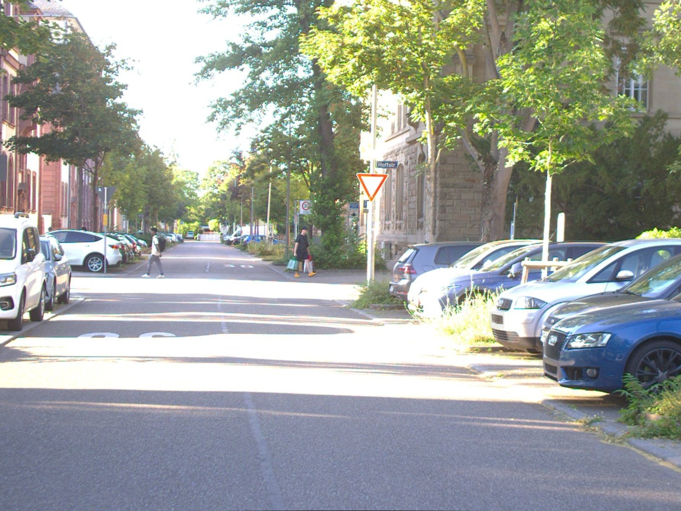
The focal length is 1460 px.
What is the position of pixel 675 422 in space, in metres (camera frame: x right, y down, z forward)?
(2.61, 1.29, 11.38)

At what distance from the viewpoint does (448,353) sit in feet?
66.4

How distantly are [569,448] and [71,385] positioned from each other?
5.88m

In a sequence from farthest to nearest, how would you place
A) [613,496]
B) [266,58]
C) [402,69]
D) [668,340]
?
[266,58] → [402,69] → [668,340] → [613,496]

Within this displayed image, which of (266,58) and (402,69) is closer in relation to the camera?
(402,69)

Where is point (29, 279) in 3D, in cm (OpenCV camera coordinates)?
(-477, 37, 2239)

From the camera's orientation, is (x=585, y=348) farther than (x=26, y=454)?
Yes

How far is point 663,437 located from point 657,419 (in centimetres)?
61

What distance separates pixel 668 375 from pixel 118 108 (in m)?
59.6

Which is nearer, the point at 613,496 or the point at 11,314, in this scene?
the point at 613,496

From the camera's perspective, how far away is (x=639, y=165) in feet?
175

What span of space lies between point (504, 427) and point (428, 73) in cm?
2097

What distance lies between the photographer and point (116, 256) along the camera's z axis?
5469cm

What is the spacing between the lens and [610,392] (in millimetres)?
13290

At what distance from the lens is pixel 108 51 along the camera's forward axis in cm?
6048

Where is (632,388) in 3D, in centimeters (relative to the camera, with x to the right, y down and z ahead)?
(264, 120, 1320)

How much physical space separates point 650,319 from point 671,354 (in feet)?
1.42

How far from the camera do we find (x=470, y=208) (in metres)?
62.5

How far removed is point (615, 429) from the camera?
12234 millimetres

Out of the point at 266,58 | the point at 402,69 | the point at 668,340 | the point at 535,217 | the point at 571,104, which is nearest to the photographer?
the point at 668,340

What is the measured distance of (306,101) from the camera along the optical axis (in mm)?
64145

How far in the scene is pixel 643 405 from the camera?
478 inches

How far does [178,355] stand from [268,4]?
1661 inches
